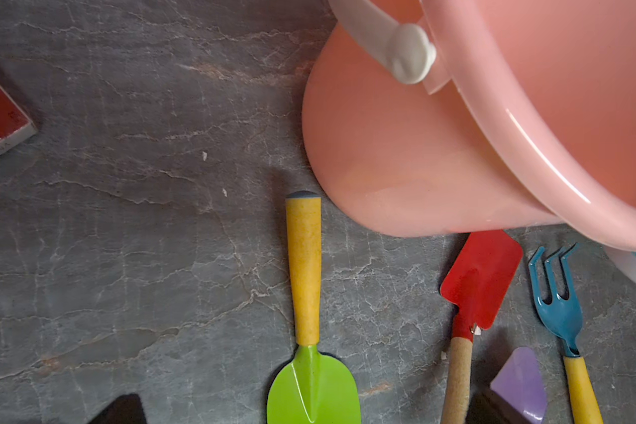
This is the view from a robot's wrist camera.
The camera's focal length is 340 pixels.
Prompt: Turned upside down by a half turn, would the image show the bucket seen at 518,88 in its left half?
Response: yes

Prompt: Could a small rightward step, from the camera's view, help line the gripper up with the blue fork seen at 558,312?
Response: yes

